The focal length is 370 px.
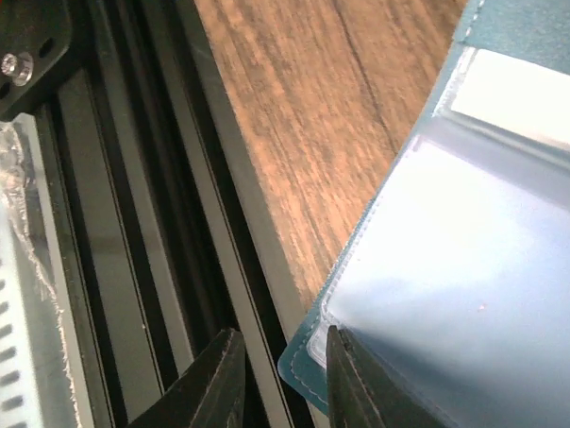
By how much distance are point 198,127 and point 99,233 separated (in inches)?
2.36

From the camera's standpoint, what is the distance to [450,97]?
9.2 centimetres

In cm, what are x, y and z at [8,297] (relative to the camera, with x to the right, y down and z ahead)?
(-13.1, 3.9, 17.0)

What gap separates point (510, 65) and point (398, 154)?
31 millimetres

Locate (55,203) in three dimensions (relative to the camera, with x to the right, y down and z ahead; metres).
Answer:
(-0.103, -0.005, 0.162)

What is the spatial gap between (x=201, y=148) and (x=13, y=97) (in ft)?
0.336

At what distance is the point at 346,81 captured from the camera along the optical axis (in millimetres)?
108

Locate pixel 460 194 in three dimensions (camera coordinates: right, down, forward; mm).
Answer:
(42, -5, 89)

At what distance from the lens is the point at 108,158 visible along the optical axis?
15.1cm

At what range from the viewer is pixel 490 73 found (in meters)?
0.088

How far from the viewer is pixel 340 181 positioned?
107mm

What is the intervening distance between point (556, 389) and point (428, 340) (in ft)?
0.086

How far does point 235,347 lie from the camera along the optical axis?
86 mm

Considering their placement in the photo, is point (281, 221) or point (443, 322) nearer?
point (443, 322)

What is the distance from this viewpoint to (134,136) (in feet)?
0.474

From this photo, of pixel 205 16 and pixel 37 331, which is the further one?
pixel 37 331

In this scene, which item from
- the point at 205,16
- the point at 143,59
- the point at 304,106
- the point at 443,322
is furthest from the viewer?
the point at 143,59

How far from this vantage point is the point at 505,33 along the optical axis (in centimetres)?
8.6

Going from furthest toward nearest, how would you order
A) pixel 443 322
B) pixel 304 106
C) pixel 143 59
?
1. pixel 143 59
2. pixel 304 106
3. pixel 443 322

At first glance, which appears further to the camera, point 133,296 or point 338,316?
point 133,296

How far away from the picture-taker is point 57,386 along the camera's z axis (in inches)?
5.96

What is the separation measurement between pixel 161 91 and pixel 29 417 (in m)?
0.153

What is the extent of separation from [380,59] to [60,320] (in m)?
0.158
